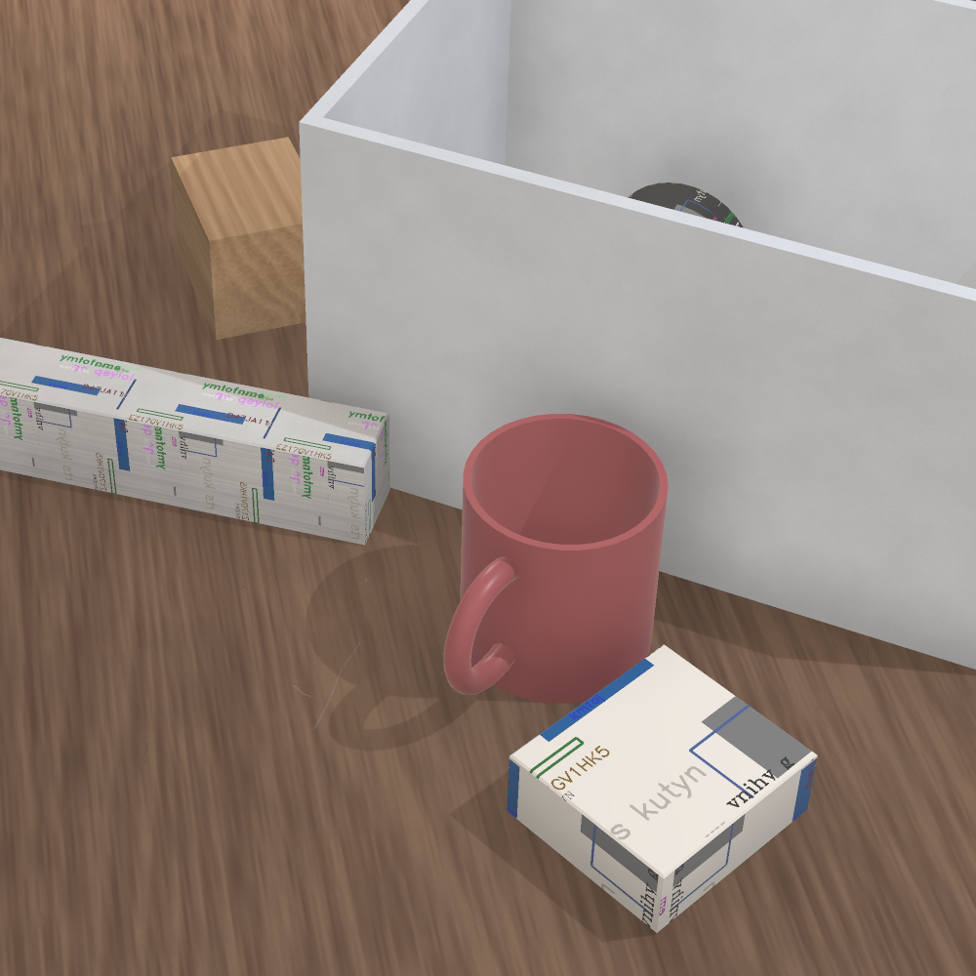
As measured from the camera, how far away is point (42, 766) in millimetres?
820

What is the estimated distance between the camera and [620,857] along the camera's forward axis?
30.14 inches

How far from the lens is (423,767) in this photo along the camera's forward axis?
32.48 inches

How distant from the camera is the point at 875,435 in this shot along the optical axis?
818 mm

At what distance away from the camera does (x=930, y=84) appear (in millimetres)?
940

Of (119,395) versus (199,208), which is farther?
(199,208)

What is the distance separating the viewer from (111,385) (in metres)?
0.916

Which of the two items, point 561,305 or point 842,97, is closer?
point 561,305

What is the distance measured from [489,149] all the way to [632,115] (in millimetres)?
69

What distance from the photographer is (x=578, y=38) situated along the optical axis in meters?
0.996

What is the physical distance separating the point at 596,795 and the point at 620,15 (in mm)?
375

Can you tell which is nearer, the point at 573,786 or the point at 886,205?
the point at 573,786

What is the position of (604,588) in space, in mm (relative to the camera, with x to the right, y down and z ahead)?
(42, 36, 813)

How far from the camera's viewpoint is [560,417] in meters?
0.851

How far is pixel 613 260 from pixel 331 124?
11.8 cm

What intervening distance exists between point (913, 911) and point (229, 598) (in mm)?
292

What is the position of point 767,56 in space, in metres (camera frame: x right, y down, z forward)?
(0.121, -0.186, 0.963)
